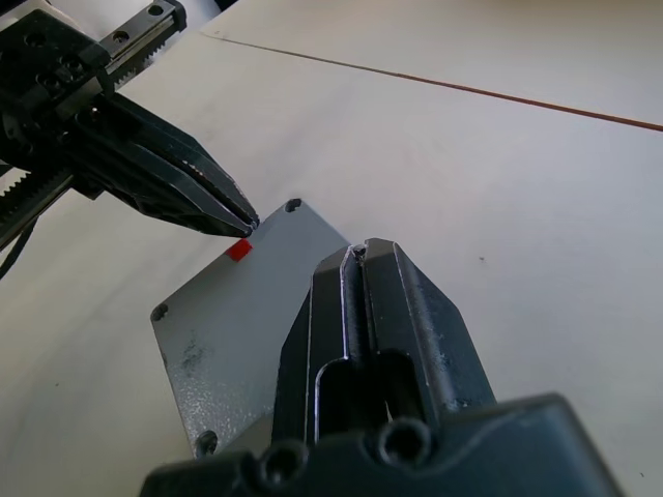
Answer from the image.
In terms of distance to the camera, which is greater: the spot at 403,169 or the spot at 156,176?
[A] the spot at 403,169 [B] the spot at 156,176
A
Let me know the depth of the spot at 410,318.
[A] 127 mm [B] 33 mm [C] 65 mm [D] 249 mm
C
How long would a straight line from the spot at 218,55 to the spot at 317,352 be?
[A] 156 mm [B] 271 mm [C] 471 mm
C
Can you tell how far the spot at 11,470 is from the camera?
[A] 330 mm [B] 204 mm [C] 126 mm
B
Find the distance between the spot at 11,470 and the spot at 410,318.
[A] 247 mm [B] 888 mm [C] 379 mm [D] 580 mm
A
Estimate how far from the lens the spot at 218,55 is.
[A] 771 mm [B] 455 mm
B
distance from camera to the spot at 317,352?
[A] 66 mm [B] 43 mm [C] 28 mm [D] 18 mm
A
